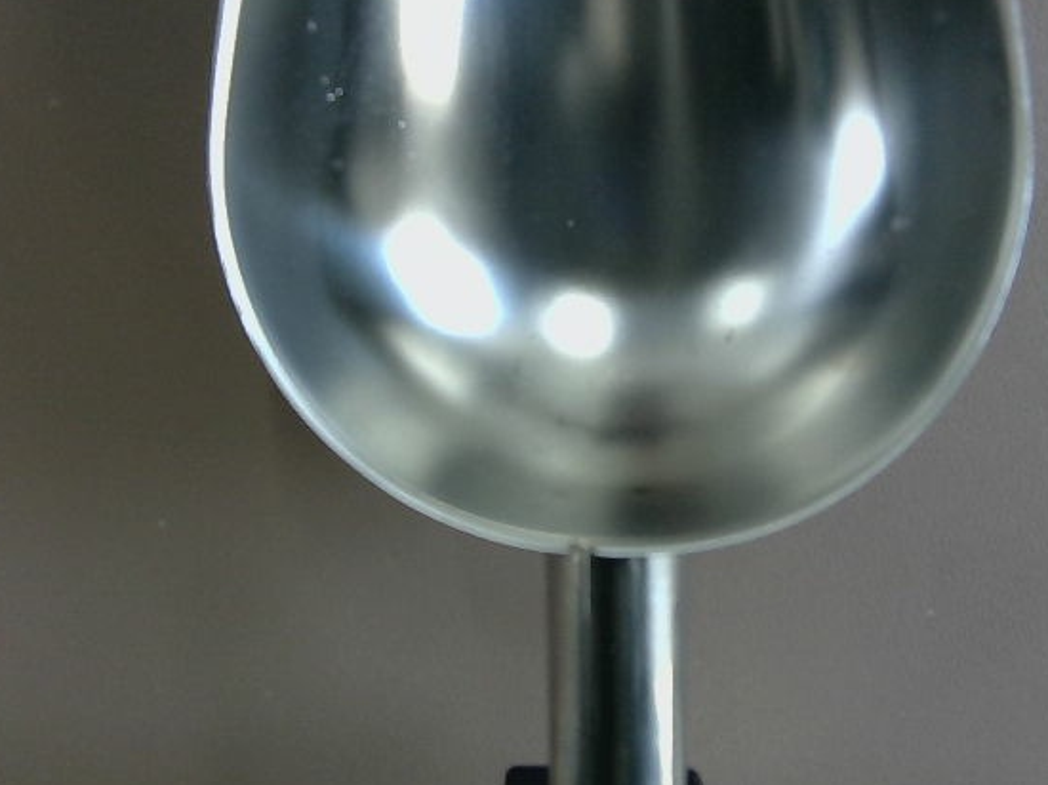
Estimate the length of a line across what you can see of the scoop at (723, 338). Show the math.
Real span ≈ 9.1 cm
Edge pixels: (252, 338), (986, 338)
Span in the image = 986 - 252 = 734 px
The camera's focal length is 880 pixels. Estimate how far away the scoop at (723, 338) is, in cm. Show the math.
Distance = focal length × real span / span in the image = 880 × 9.1 / 734 = 10.9 cm
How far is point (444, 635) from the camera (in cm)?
16.9
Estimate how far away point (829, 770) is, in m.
0.174
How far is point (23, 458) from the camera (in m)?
0.162
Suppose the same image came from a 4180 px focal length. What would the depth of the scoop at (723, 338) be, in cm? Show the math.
Distance = focal length × real span / span in the image = 4180 × 9.1 / 734 = 51.8 cm
